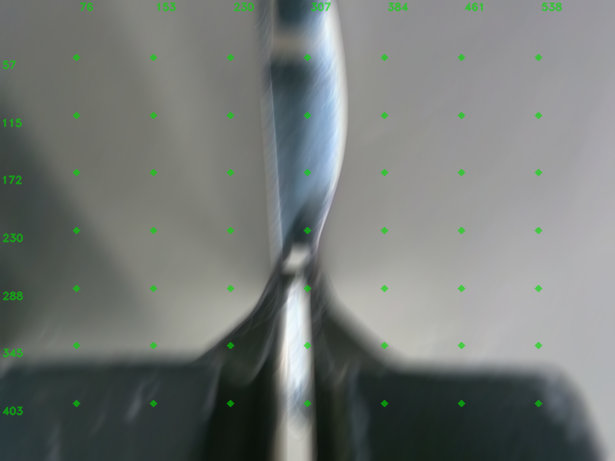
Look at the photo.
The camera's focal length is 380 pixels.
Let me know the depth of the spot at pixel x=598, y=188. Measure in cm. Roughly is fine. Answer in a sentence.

The spot at pixel x=598, y=188 sits about 13 cm away.

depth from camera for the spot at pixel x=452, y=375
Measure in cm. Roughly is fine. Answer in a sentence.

I'd estimate 3 cm.

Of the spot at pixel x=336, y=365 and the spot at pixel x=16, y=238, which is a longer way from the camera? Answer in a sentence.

The spot at pixel x=16, y=238 is more distant.

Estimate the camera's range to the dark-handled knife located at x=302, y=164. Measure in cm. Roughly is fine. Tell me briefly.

12 cm or so.

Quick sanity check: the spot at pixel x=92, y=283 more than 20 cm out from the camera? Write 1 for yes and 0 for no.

0

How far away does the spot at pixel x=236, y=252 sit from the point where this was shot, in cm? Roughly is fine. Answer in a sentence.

It's 14 cm away.

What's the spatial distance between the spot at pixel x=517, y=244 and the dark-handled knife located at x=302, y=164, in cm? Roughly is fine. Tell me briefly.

Around 9 cm.

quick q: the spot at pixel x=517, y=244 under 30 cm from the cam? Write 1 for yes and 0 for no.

1

